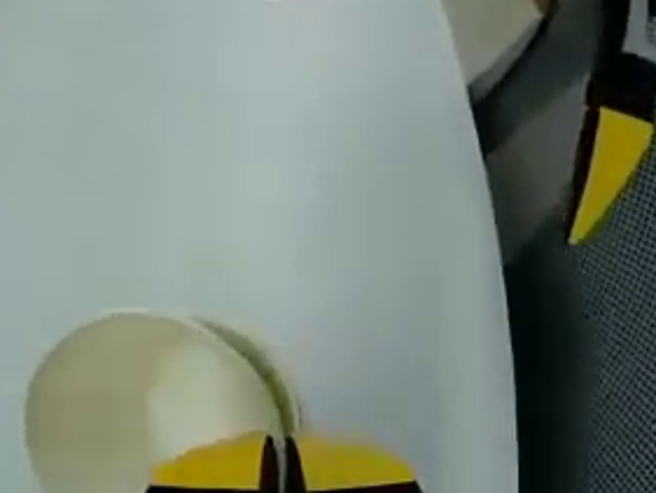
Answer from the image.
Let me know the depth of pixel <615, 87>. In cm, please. 15.1 cm
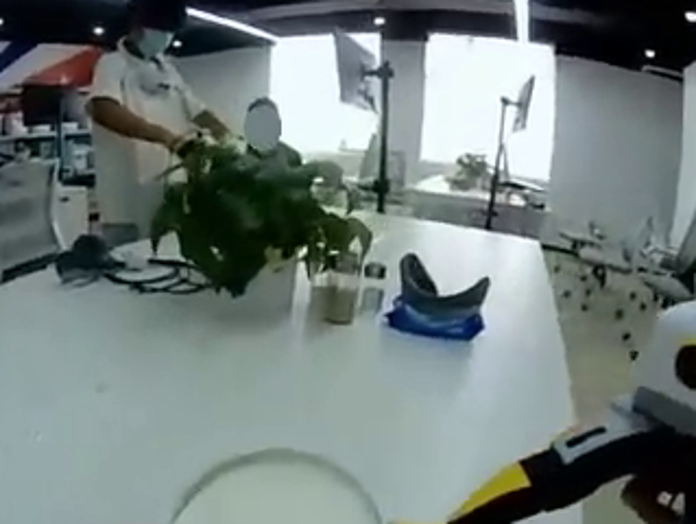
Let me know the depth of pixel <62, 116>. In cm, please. 343.9 cm
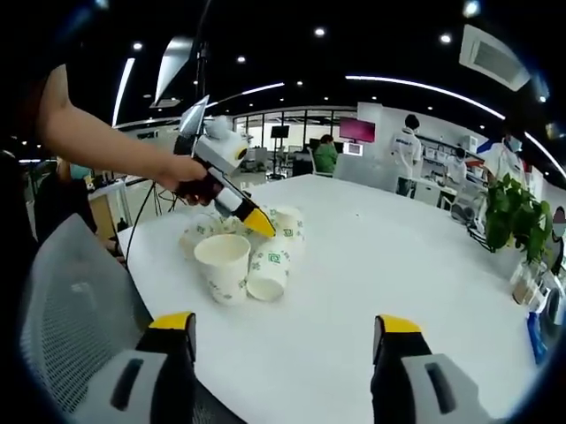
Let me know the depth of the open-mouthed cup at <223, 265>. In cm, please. 20.6 cm
